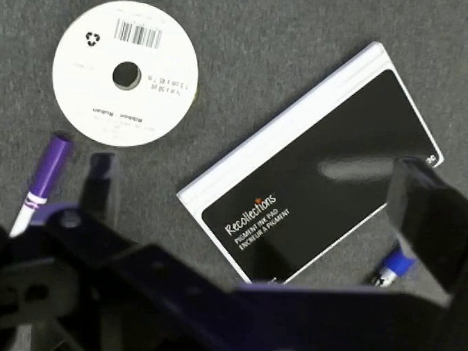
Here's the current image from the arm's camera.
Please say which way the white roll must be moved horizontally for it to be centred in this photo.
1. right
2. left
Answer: 1. right
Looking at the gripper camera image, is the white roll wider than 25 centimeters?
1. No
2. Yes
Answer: 1. No
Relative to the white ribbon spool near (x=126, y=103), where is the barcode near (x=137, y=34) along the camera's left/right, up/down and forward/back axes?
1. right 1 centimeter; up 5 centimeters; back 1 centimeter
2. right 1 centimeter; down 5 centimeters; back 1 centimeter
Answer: 1. right 1 centimeter; up 5 centimeters; back 1 centimeter
